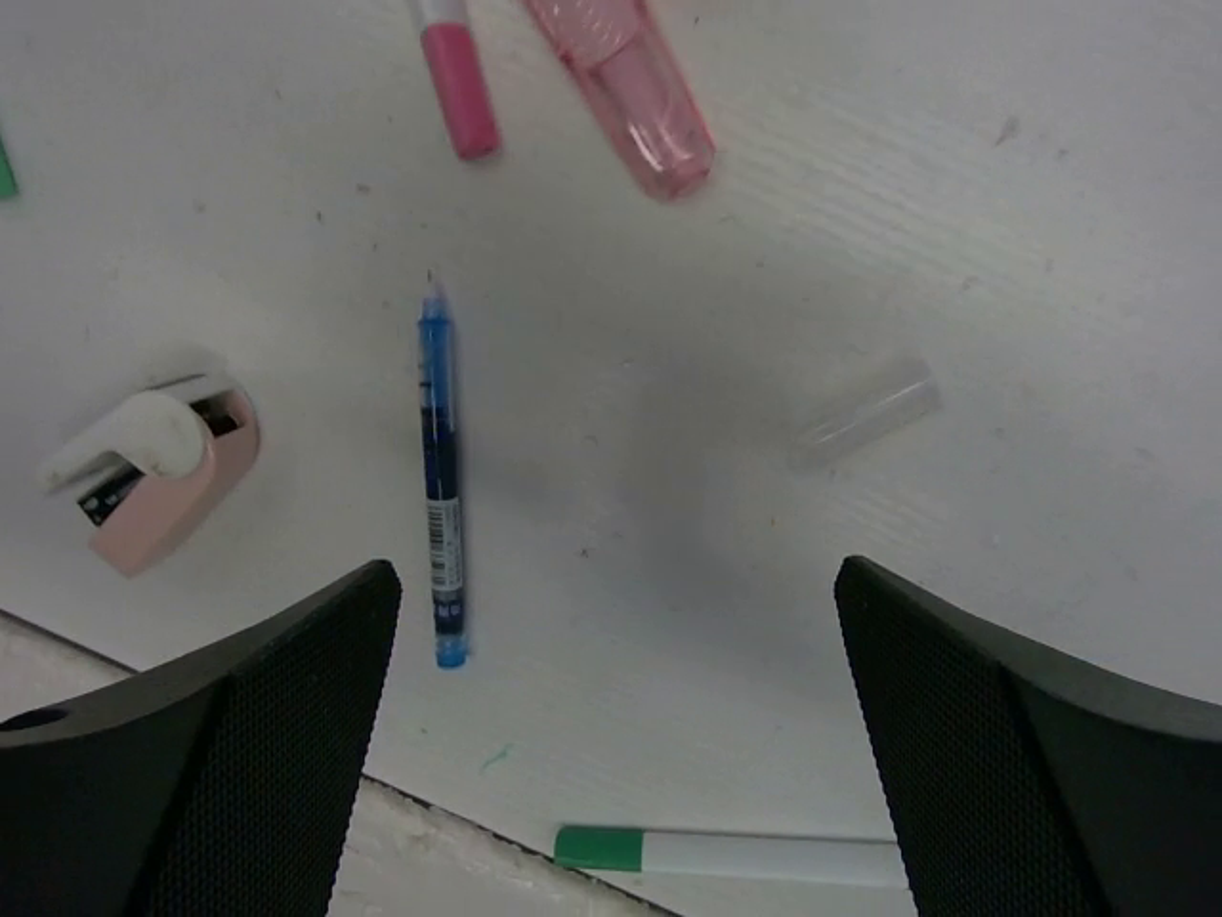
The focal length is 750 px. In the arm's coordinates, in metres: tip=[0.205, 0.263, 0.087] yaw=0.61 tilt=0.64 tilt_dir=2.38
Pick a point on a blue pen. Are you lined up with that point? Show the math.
Blue pen: pixel (440, 428)
Going straight down, the gripper lands at: (657, 469)
Error right in the image ≈ -0.062 m
Error up in the image ≈ 0.012 m
Image right, in the arm's axes = (cos(yaw), sin(yaw)) = (cos(0.61), sin(0.61)) = (0.820, 0.573)
Image up, in the arm's axes = (-sin(yaw), cos(yaw)) = (-0.573, 0.820)
Move = error right * image right + error up * image up = -0.062 * (0.820, 0.573) + 0.012 * (-0.573, 0.820) = (-0.058, -0.026) m
New position = tip + move = (0.205, 0.263) + (-0.058, -0.026) = (0.147, 0.237) m
Length of the move = sqrt((-0.058)^2 + (-0.026)^2) = 0.064 m
Lined up (within 0.02 m)? 0.064 >= 0.02, so no
